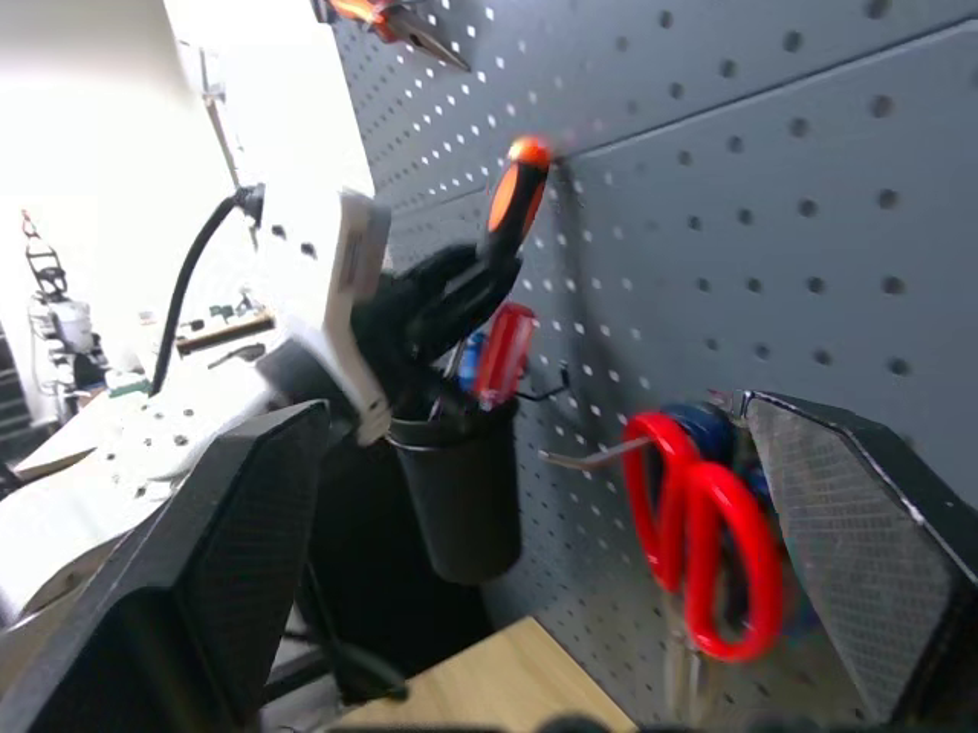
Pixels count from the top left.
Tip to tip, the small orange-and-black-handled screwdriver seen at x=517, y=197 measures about seven centimetres.
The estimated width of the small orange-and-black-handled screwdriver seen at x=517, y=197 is two centimetres.
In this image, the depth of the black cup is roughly thirty-two centimetres.
